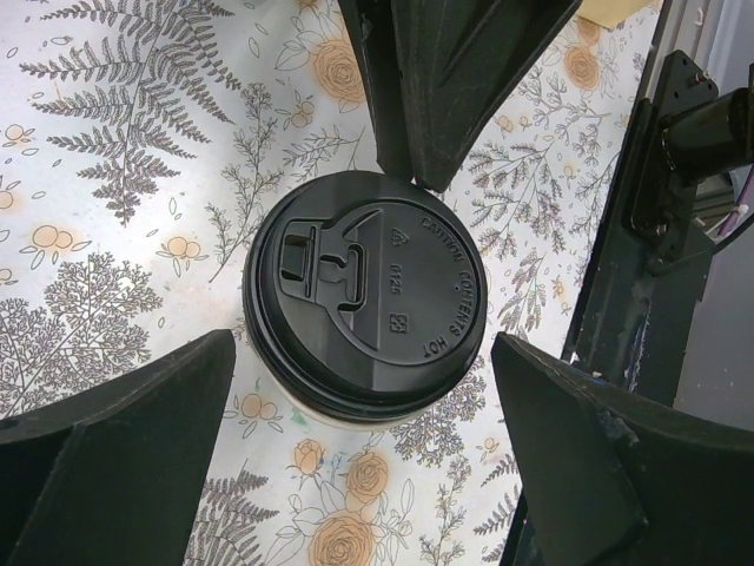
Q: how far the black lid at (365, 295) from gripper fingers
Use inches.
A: 0.7 inches
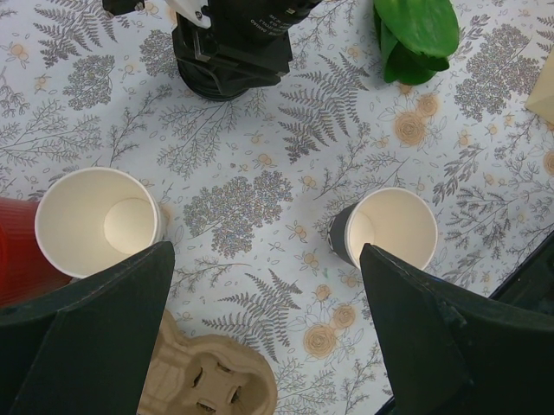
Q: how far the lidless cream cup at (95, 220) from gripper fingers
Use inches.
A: 10.0 inches
